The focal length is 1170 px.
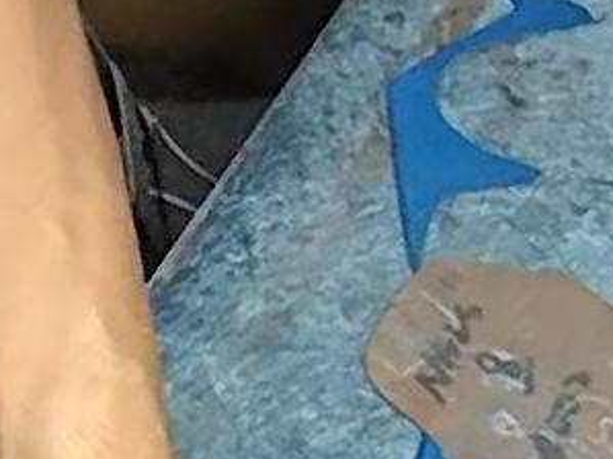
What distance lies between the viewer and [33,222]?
0.33m

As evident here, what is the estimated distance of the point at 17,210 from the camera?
0.33 meters

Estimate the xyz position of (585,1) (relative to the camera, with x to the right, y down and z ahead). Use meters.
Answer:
(0.135, -0.111, 0.553)

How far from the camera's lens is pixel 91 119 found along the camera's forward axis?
0.35 metres

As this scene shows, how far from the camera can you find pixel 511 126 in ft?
1.69

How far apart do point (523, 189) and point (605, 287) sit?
0.06 meters

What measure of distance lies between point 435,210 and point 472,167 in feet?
0.09

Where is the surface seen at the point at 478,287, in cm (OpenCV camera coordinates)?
(6.9, 2.4, 46.6)

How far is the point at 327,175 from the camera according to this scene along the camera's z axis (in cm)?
50.1

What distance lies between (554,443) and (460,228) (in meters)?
0.10

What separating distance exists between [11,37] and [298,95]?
8.29 inches

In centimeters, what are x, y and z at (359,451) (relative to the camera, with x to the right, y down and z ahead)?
(2.0, 8.3, 43.6)

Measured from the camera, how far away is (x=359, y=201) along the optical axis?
495 millimetres

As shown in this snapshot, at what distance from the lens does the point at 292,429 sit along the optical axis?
0.44 m

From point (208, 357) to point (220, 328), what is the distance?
13 mm

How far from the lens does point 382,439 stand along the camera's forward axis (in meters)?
0.44

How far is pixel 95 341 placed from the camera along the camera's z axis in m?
0.33
